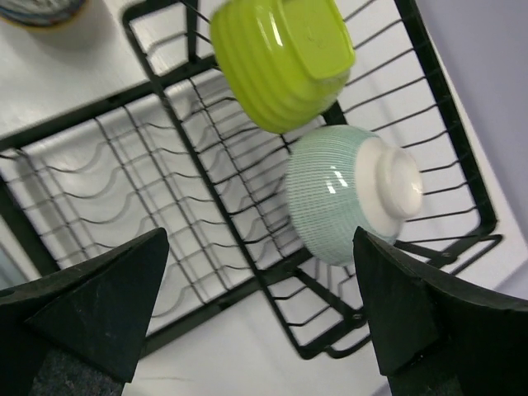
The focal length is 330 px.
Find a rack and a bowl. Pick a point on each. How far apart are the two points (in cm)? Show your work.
Rack: at (167, 153), depth ≈ 42.1 cm
Bowl: at (349, 181), depth ≈ 20.8 cm
Difference in the image plane ≈ 19.0 cm
Depth difference = 42.1 − 20.8 = 21.3 cm
Straight-line distance = √(difference in the image plane² + depth difference²) = √(19.0² + 21.3²) = 28.5 cm
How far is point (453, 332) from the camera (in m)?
0.066
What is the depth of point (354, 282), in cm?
51.6
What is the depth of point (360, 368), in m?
0.523
